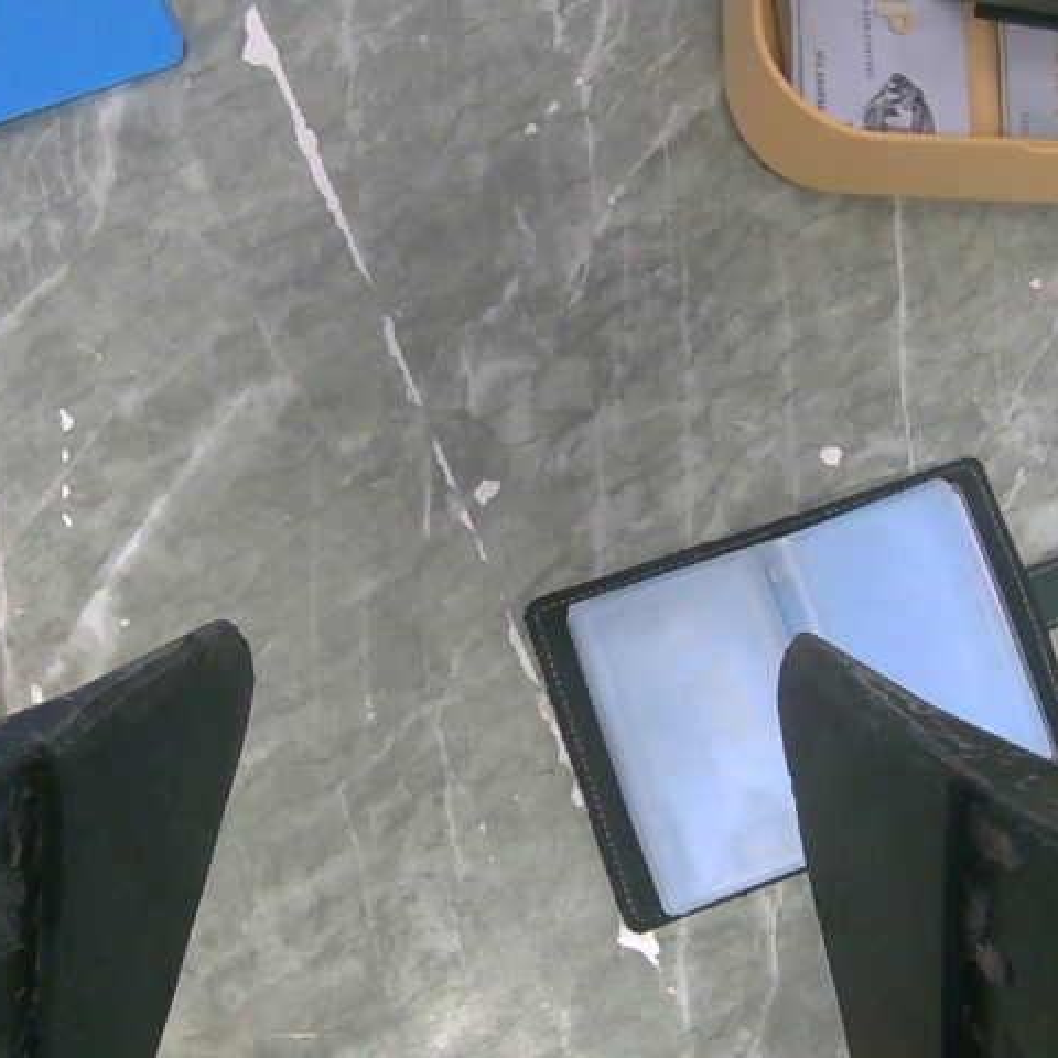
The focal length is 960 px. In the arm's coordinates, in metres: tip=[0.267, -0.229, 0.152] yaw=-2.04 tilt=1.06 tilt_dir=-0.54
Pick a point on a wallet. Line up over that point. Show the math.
Wallet: at (887, 571)
Spot straight below the gripper: (474, 668)
Offset right in the picture ≈ 0.128 m
Offset up in the picture ≈ 0.031 m
Picture right, in the arm's axes = (cos(yaw), sin(yaw)) = (cos(-2.04), sin(-2.04)) = (-0.452, -0.892)
Picture up, in the arm's axes = (-sin(yaw), cos(yaw)) = (0.892, -0.452)
Move = offset right * picture right + offset up * picture up = 0.128 * (-0.452, -0.892) + 0.031 * (0.892, -0.452) = (-0.030, -0.128) m
Target = tip + move = (0.267, -0.229) + (-0.030, -0.128) = (0.237, -0.357) m
Length of the move = sqrt((-0.030)^2 + (-0.128)^2) = 0.131 m
Lined up before moving (within 0.02 m)? 0.131 >= 0.02, so no
